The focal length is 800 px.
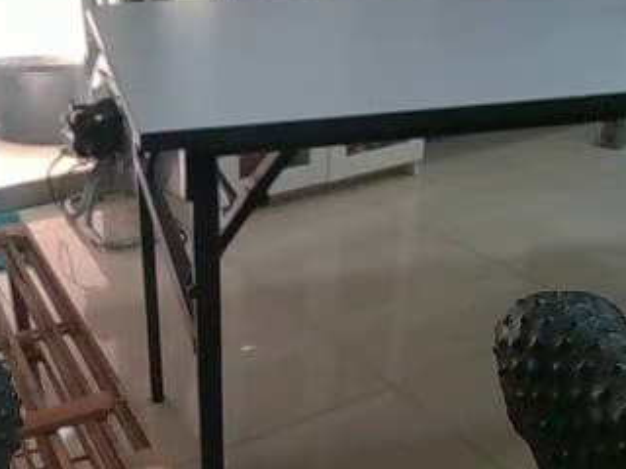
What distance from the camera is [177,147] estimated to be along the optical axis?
23.74 inches

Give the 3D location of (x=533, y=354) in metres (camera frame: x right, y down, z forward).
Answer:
(0.025, 0.014, 0.096)

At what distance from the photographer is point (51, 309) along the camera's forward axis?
2.863ft

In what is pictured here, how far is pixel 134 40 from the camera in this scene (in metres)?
0.89

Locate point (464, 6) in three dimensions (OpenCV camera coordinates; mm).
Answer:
(176, -270, 1014)

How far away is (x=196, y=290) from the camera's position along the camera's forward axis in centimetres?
71.0

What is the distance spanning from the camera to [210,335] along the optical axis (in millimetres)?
731

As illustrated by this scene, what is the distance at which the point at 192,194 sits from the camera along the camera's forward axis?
2.161ft

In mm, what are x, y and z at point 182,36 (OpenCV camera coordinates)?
(-148, -221, 898)

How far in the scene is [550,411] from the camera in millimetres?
92

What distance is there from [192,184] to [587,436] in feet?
1.92

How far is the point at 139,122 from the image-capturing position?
61.4 cm

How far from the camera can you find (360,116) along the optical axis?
0.63 metres
